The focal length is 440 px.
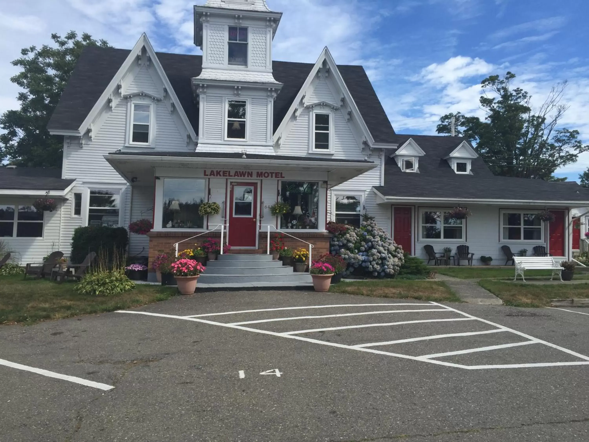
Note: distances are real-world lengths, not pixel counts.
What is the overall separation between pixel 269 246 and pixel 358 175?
13.0ft

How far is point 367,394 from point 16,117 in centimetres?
3511

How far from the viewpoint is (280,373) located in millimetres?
5305

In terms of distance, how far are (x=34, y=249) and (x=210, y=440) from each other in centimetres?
1555

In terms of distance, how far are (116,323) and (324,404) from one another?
514cm

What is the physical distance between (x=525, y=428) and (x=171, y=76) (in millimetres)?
20116

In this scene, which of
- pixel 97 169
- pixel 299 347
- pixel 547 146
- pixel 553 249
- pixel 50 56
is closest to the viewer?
pixel 299 347

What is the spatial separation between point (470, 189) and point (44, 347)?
58.5ft

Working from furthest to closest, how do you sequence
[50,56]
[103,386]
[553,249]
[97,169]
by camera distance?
[50,56]
[553,249]
[97,169]
[103,386]

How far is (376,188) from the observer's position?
18766 millimetres

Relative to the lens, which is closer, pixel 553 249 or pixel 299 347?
pixel 299 347

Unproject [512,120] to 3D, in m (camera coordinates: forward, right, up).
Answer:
(40.72, 20.30, 9.33)

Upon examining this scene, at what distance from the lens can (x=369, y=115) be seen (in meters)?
20.5

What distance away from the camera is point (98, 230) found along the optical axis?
51.5 ft

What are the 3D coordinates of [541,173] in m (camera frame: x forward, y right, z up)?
(42.47, 23.98, 4.56)

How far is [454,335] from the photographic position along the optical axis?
732 centimetres

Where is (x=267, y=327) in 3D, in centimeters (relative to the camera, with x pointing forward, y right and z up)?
(765, -48, -186)

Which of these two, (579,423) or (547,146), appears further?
(547,146)

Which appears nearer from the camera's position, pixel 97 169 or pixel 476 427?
pixel 476 427

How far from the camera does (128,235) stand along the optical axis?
17.1 metres

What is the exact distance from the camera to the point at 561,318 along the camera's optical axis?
29.4 ft

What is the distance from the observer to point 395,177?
20516 mm

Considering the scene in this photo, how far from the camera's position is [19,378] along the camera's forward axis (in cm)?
514
